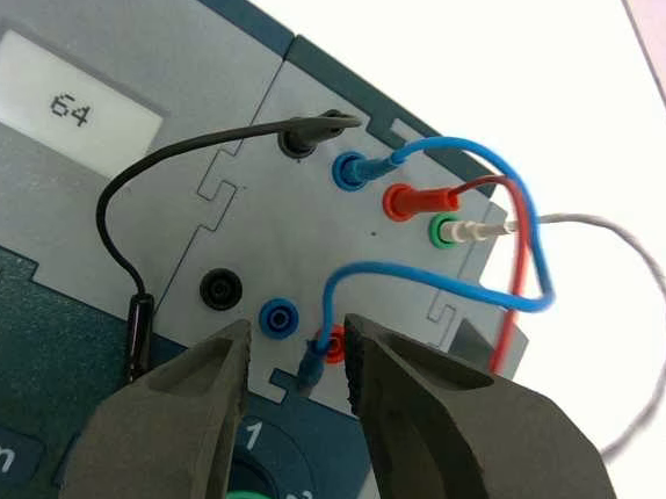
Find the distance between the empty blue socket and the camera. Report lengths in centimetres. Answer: 17.1
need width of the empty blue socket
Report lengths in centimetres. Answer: 1.4
